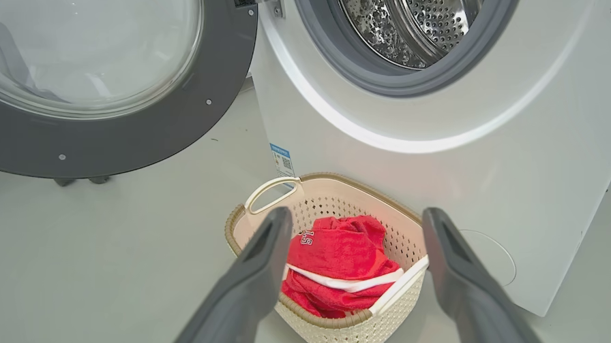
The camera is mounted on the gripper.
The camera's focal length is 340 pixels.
Between pixel <177, 119> and the clothes at <337, 256>, the distance is 0.31 m.
The actual distance between pixel <102, 20> and pixel <1, 73> is close to 0.12 m.
Measured in 3D, the distance from pixel <526, 217> to pixel <354, 277> is 0.24 m.
The direct distance between pixel <464, 103> and pixel <500, 333> works out to 0.39 m.
The range from the camera to the clothes at <337, 256> is 0.48 m.
